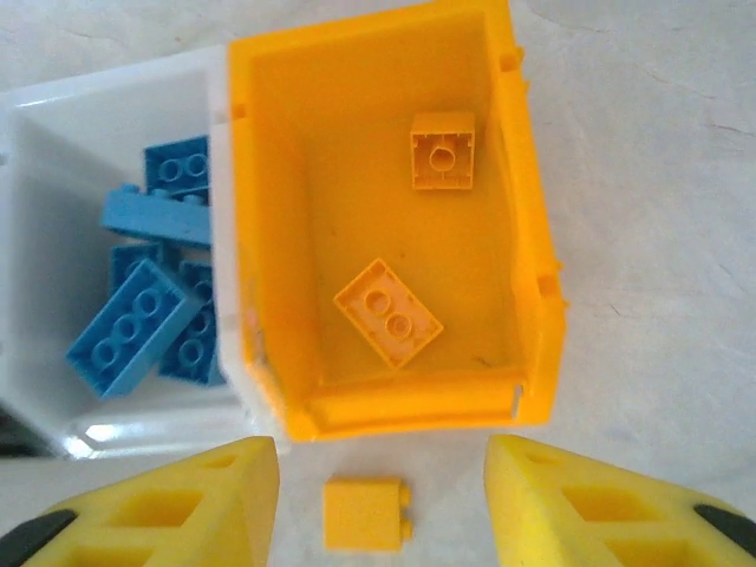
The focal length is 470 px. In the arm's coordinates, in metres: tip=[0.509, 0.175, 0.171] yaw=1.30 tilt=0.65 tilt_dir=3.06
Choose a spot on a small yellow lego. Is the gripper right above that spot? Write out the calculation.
Small yellow lego: pixel (369, 514)
Where the gripper would land: (416, 409)
Gap right in the image: about -0.027 m
Gap up in the image: about -0.052 m
Image right, in the arm's axes = (cos(yaw), sin(yaw)) = (cos(1.30), sin(1.30)) = (0.267, 0.964)
Image up, in the arm's axes = (-sin(yaw), cos(yaw)) = (-0.964, 0.267)
Move = gap right * image right + gap up * image up = -0.027 * (0.267, 0.964) + (-0.052) * (-0.964, 0.267) = (0.043, -0.040) m
New position = tip + move = (0.509, 0.175) + (0.043, -0.040) = (0.552, 0.135) m
Length of the move = sqrt(0.043^2 + (-0.040)^2) = 0.059 m
Lined up (within 0.02 m)? 0.059 >= 0.02, so no
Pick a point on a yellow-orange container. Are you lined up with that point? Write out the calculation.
Yellow-orange container: pixel (535, 236)
Where the gripper would land: (416, 409)
Gap right in the image: about 0.048 m
Gap up in the image: about 0.065 m
Image right, in the arm's axes = (cos(yaw), sin(yaw)) = (cos(1.30), sin(1.30)) = (0.267, 0.964)
Image up, in the arm's axes = (-sin(yaw), cos(yaw)) = (-0.964, 0.267)
Move = gap right * image right + gap up * image up = 0.048 * (0.267, 0.964) + 0.065 * (-0.964, 0.267) = (-0.050, 0.064) m
New position = tip + move = (0.509, 0.175) + (-0.050, 0.064) = (0.459, 0.239) m
Length of the move = sqrt((-0.050)^2 + 0.064^2) = 0.081 m
Lined up (within 0.02 m)? 0.081 >= 0.02, so no
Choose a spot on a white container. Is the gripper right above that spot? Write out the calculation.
White container: pixel (36, 236)
Where the gripper would land: (416, 409)
Gap right in the image: about -0.181 m
Gap up in the image: about 0.084 m
Image right, in the arm's axes = (cos(yaw), sin(yaw)) = (cos(1.30), sin(1.30)) = (0.267, 0.964)
Image up, in the arm's axes = (-sin(yaw), cos(yaw)) = (-0.964, 0.267)
Move = gap right * image right + gap up * image up = -0.181 * (0.267, 0.964) + 0.084 * (-0.964, 0.267) = (-0.129, -0.152) m
New position = tip + move = (0.509, 0.175) + (-0.129, -0.152) = (0.380, 0.023) m
Length of the move = sqrt((-0.129)^2 + (-0.152)^2) = 0.199 m
Lined up (within 0.02 m)? 0.199 >= 0.02, so no
